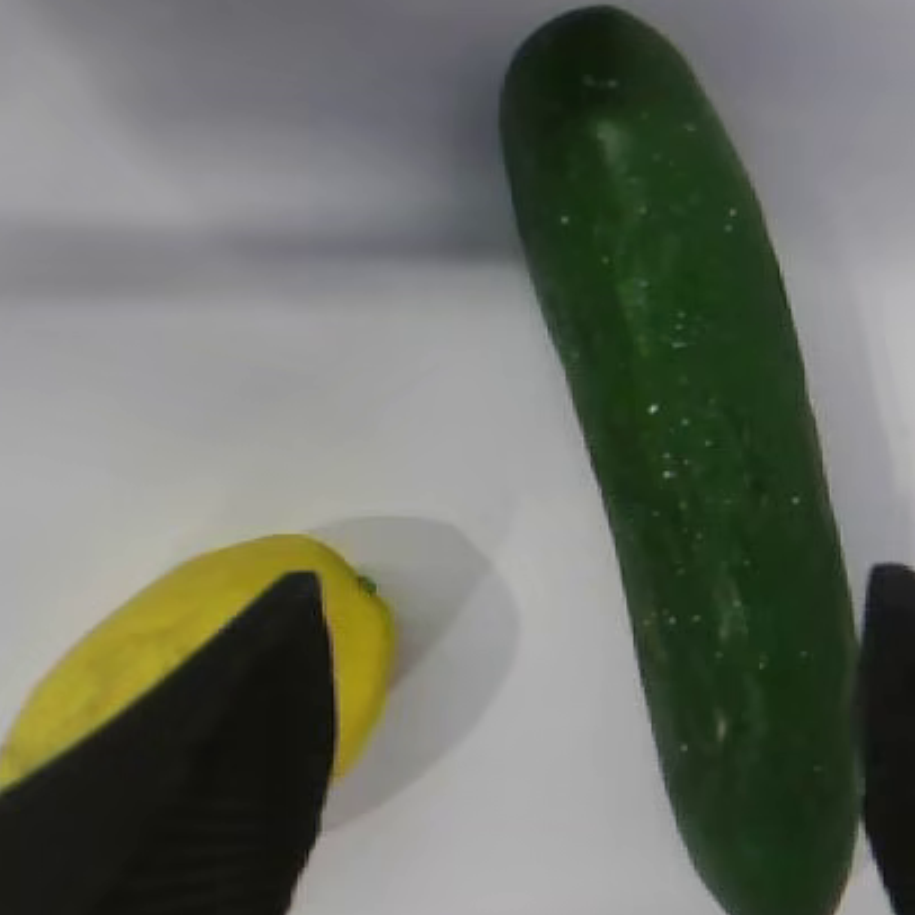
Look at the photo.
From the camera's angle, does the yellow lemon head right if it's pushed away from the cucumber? No
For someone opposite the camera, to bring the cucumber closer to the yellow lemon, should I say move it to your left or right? Right
